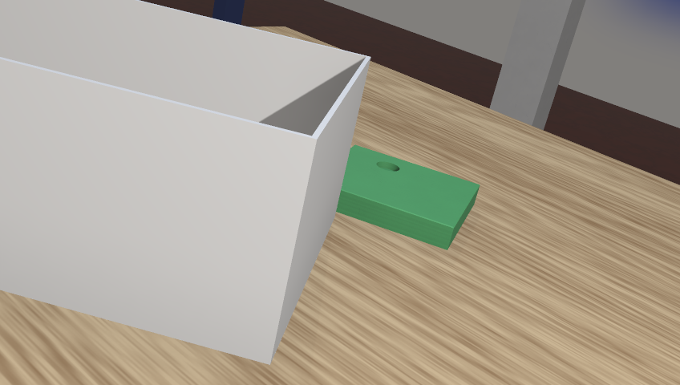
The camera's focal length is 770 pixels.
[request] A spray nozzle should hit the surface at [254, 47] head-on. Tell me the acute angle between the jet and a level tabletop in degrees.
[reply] 0°.
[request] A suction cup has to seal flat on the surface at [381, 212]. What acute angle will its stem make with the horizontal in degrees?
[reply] 0°.
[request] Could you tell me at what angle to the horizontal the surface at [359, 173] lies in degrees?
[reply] 0°.
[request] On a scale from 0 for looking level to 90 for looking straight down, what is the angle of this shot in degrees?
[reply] 22°.
